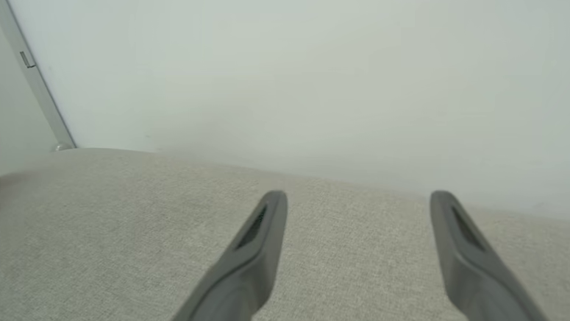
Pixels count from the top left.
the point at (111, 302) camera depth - 0.293 m
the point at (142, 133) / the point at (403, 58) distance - 0.607 m
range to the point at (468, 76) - 0.448 m
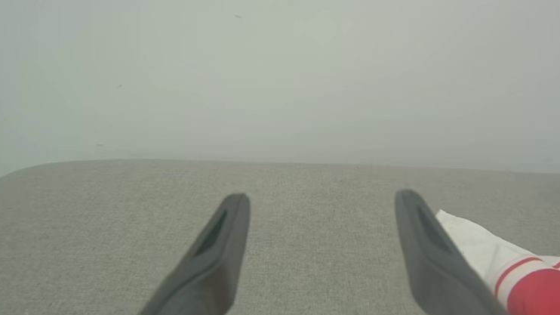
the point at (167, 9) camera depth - 0.608 m
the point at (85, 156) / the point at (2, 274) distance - 0.443 m
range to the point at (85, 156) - 0.749 m
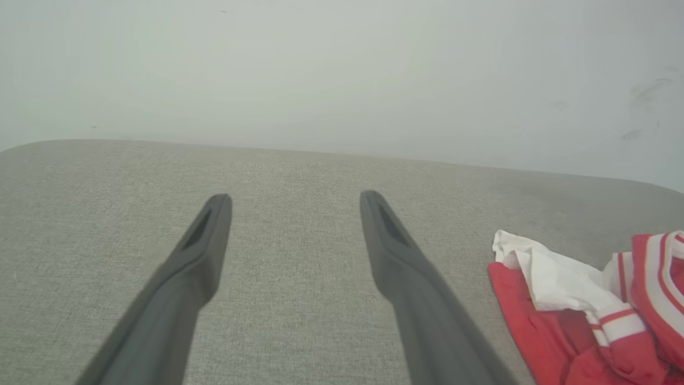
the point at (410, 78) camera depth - 0.613 m
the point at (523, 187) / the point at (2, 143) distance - 0.976 m
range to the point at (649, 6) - 0.584 m
